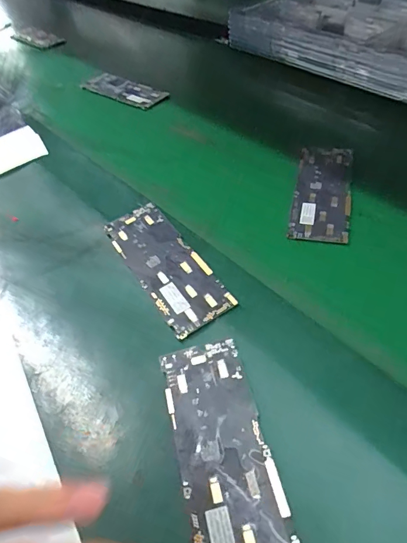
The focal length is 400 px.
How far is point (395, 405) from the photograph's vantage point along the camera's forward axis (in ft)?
0.654

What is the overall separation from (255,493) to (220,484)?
0.017 metres

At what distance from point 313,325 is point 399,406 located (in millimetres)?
63

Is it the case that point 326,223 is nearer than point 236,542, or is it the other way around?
point 236,542

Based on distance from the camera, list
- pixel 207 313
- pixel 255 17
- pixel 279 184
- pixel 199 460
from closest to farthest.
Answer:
pixel 199 460 → pixel 207 313 → pixel 279 184 → pixel 255 17

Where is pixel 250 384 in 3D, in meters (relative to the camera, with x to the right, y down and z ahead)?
(0.026, 0.062, 0.219)

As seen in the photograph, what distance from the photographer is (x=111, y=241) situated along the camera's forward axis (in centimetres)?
30.9

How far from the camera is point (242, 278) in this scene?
26.9cm

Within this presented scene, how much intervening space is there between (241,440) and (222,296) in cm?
8.9

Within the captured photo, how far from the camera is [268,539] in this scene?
173 mm

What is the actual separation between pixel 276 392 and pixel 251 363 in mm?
22

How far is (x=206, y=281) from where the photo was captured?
27.0cm

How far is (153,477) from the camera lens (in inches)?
7.73

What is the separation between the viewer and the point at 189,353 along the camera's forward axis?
23.7 cm

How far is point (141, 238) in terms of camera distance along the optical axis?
1.001 ft

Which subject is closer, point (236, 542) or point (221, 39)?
point (236, 542)

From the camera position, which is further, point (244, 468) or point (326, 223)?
point (326, 223)

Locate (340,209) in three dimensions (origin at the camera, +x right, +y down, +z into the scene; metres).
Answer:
(0.109, -0.049, 0.320)

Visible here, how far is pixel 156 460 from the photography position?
201 mm

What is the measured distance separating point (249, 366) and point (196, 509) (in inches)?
2.97

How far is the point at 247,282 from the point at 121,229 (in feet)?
0.369

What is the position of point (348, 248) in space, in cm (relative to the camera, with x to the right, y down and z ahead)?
(10.7, -1.7, 29.7)

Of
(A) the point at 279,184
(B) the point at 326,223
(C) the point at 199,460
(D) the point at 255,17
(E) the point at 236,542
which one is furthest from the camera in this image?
(D) the point at 255,17
